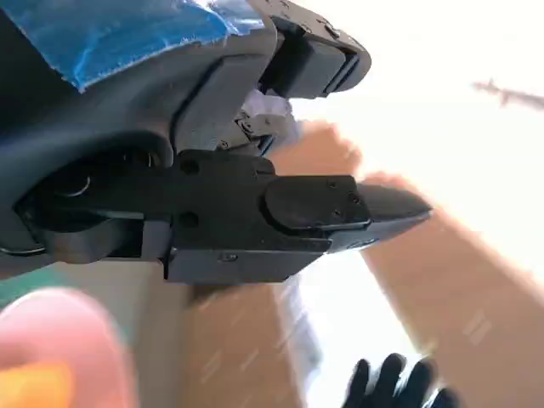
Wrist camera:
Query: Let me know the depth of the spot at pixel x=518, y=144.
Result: 7.5 ft
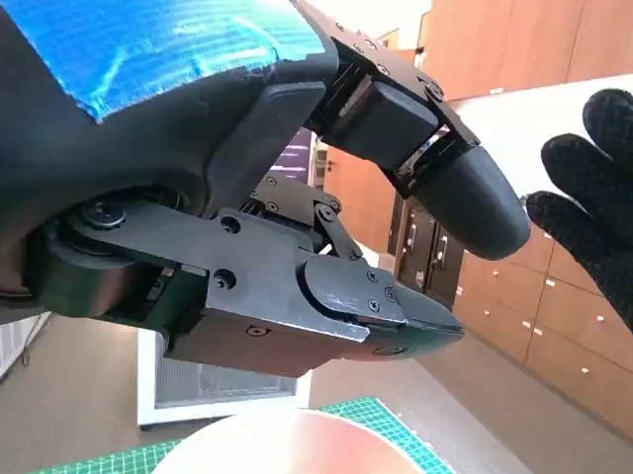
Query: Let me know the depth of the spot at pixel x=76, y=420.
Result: 4.4 ft
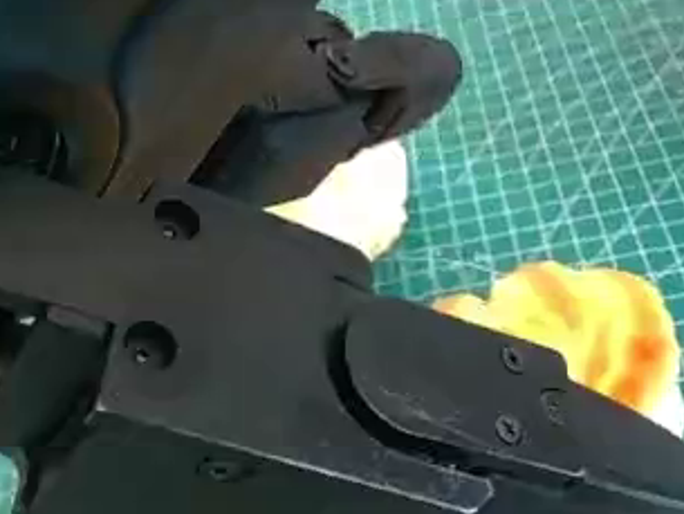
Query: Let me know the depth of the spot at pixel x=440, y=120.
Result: 1.1 ft
